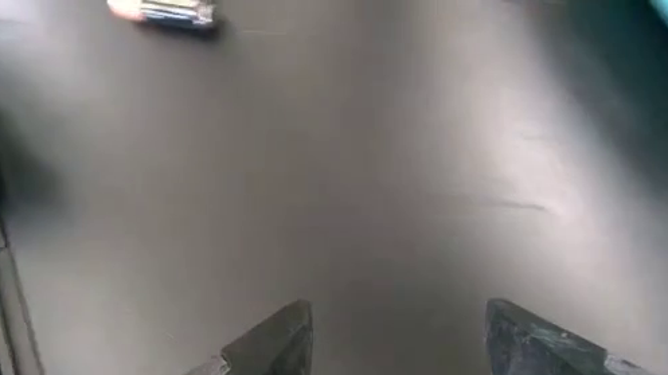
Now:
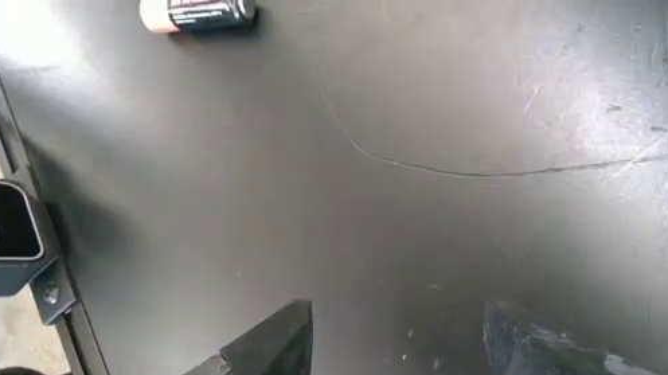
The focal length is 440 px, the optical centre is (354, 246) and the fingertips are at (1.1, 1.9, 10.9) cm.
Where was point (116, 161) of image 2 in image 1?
[64, 123]
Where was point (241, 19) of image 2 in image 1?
[205, 26]
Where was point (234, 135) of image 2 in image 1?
[182, 122]
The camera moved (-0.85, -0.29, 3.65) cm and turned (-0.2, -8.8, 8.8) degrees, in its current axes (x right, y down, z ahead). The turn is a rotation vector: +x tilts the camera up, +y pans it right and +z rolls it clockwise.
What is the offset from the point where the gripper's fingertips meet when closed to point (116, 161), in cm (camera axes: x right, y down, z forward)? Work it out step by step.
Match in image 1: (64, 123)
Lens distortion: small, but there's too little parallax to triangulate reliably
Depth ≈ 19.7 cm
Right of the camera = (x - centre x) · depth / focal length = (116 - 354) · 19.7 / 440 = -10.7 cm
Down from the camera = (y - centre y) · depth / focal length = (161 - 246) · 19.7 / 440 = -3.8 cm
Offset = (right, down, depth) - fingertips = (-10.7, -3.8, 19.7) - (1.1, 1.9, 10.9) = (-11.8, -5.7, 8.8) cm
Between the fingers? no
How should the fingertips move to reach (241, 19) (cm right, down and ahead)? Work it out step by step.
Match in image 1: (205, 26)
Lens distortion: small
With the camera's turn undone = (205, 26) rotated by (0.2, 8.8, -8.8) degrees = (247, 53)
Shift in y = 53 - 19 = 34 px
Pixels from centre = 53 - 246 = -193 px
Depth = (focal length · move down - pixels from centre · move ahead) / shift = (440 · (-0.29) - (-193) · 3.65) / 34 = (-127.6 - (-704.45)) / 34 = 576.85 / 34 = 17.0 cm
Right of the camera = (x - centre x) · depth / focal length = (241 - 354) · 17.0 / 440 = -4.4 cm
Down from the camera = (y - centre y) · depth / focal length = (19 - 246) · 17.0 / 440 = -8.8 cm
Offset = (right, down, depth) - fingertips = (-4.4, -8.8, 17.0) - (1.1, 1.9, 10.9) = (-5.5, -10.7, 6.1) cm
Between the fingers? no
